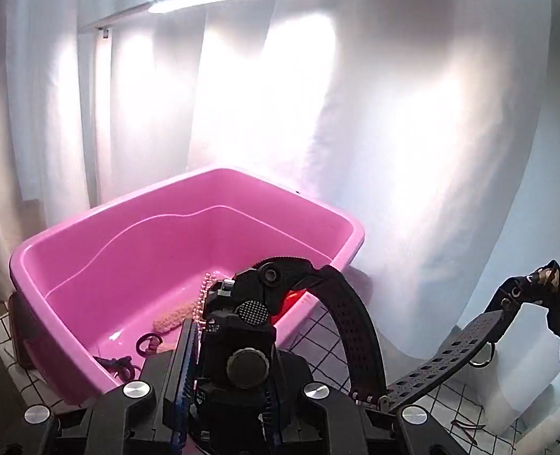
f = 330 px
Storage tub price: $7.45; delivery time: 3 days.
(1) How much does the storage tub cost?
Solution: The storage tub costs $7.45.
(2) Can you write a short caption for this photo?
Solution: A pink plastic tub with a few small items inside, seen from above a black gripper in front of white curtains.
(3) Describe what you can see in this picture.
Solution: A black gripper and a black perforated strap are in front of a pink tub containing beaded, dark and red items, with white curtains behind and a white surface marked with dark grid lines below.
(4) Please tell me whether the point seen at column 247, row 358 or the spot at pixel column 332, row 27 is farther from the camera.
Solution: spot at pixel column 332, row 27
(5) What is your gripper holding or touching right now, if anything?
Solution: A black strap with rows of small holes appears to be at my gripper, though I can't clearly see how it is held.
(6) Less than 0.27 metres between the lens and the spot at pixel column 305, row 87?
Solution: no
